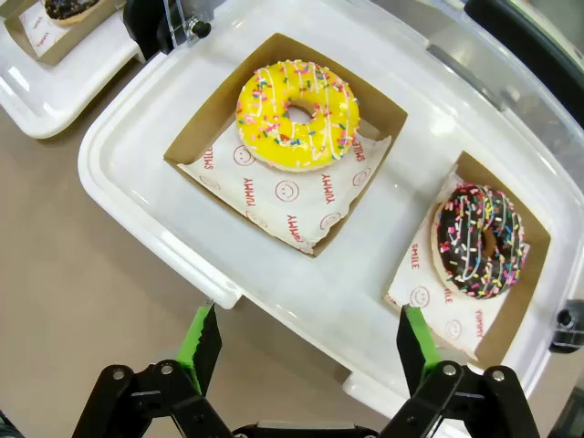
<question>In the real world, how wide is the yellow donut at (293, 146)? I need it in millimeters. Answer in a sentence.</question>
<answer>A grasp on the yellow donut at (293, 146) requires a jaw opening of about 90 millimeters.</answer>
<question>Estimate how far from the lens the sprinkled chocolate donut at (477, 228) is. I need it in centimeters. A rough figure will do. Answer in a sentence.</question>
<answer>Seen from the camera, the sprinkled chocolate donut at (477, 228) lies at a depth of 23 centimeters.</answer>
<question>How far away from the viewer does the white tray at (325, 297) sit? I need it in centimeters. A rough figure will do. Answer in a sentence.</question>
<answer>The distance from the camera to the white tray at (325, 297) is 24 centimeters.</answer>
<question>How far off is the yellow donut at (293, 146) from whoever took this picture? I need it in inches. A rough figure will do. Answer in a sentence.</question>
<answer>Seen from the camera, the yellow donut at (293, 146) lies at a depth of 9 inches.</answer>
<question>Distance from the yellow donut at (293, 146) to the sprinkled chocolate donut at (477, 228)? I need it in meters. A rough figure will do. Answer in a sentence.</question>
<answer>The straight-line distance between the sprinkled chocolate donut at (477, 228) and the yellow donut at (293, 146) is 0.15 meters.</answer>
